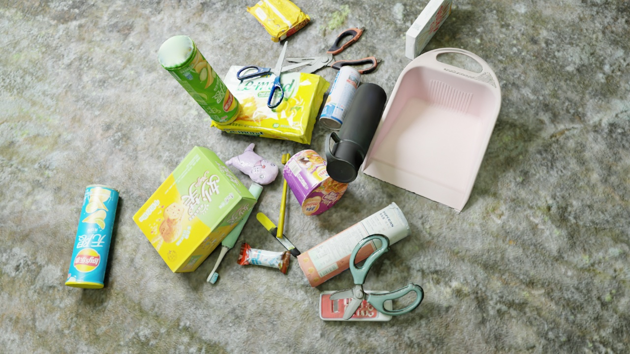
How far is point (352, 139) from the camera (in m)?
0.853
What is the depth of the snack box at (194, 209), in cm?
91.2
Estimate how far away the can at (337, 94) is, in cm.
98.6
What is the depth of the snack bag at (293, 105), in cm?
99.9
